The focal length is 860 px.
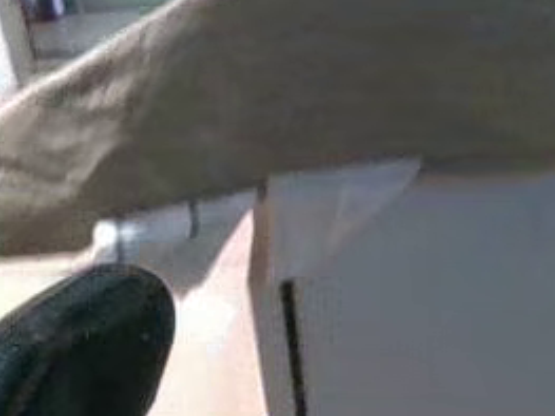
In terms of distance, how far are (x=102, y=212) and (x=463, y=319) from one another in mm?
181

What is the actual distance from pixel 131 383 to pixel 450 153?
0.882 ft

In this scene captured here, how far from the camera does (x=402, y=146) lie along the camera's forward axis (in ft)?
1.133

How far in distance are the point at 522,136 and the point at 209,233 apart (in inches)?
5.29

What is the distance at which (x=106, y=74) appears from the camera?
336 mm

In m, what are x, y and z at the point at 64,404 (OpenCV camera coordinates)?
(-0.019, 0.017, 0.077)

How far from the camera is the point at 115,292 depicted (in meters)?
0.096

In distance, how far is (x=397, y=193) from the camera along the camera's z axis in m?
0.355

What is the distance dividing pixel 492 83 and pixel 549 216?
78 millimetres

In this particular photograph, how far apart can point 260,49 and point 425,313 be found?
0.161 m

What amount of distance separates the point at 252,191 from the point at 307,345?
0.362 feet

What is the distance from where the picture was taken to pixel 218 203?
356mm

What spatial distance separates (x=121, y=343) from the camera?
91mm

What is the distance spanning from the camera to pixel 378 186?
1.161ft

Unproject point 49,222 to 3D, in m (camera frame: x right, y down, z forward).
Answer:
(-0.089, 0.006, 0.347)

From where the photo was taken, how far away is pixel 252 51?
1.071 feet

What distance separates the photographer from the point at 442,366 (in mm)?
432

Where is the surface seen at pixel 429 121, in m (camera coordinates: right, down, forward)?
(0.061, -0.034, 0.341)
